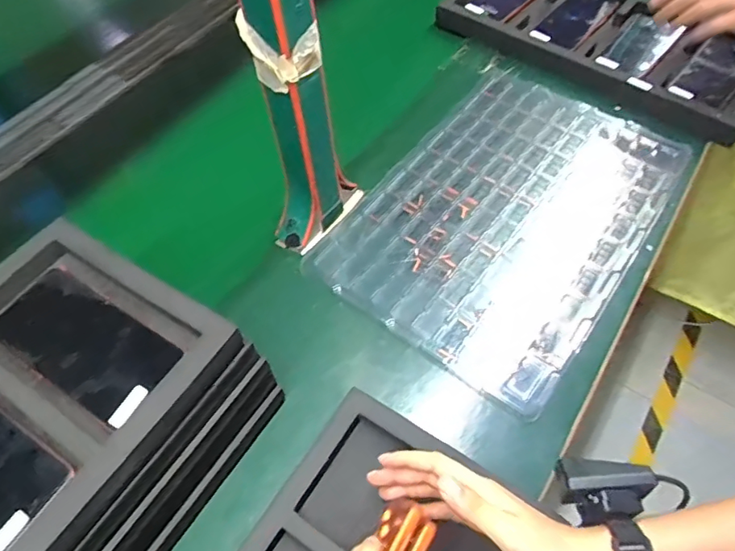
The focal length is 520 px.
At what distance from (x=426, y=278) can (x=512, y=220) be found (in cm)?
13.6

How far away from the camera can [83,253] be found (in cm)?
45.6

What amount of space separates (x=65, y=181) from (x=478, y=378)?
1307 millimetres

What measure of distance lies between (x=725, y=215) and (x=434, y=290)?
0.756 metres

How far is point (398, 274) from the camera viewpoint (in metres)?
0.603

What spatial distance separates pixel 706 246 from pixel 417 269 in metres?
0.780

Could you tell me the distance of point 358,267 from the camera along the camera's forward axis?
60.6 cm

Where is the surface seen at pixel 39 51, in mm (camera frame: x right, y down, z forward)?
(-1037, -708, 1646)

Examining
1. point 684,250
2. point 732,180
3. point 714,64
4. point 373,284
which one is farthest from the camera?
point 684,250

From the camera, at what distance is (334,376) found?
55.6 centimetres

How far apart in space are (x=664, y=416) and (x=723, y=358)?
0.262 meters

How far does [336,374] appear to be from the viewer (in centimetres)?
55.7

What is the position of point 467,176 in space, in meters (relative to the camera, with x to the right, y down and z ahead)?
(0.133, -0.132, 0.688)

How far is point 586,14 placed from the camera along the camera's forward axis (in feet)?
2.885

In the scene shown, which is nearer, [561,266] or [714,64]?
[561,266]

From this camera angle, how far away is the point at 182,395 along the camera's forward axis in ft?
1.295

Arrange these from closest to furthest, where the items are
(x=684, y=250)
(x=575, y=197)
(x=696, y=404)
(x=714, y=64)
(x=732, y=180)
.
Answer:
1. (x=575, y=197)
2. (x=714, y=64)
3. (x=732, y=180)
4. (x=684, y=250)
5. (x=696, y=404)

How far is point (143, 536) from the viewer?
0.418 metres

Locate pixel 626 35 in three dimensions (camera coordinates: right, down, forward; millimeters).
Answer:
(440, -408, 883)

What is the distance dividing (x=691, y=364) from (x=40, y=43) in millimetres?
2112

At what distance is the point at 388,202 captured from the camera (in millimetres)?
661

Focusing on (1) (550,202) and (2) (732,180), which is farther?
(2) (732,180)
